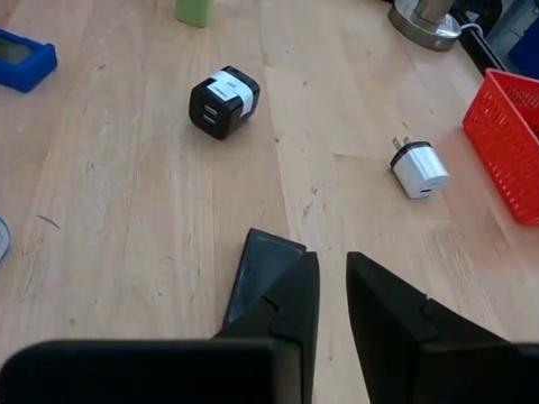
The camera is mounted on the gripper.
Question: Ignore everything else; how wide is the black-and-white cube at <224, 101>? Use cm. Tell me briefly.
Answer: 4.9 centimeters, roughly.

Question: Across, is the white plug at <419, 168> bigger than 1.5 centimeters? Yes or no?
Answer: Yes.

Question: Give the depth of the black-and-white cube at <224, 101> relative to the camera. Use cm. Tell me briefly.
Answer: Close to 23.4 centimeters.

Question: camera to the white plug at <419, 168> distance pls
Use cm. Tell me briefly.
Answer: Roughly 26.9 centimeters from the viewpoint.

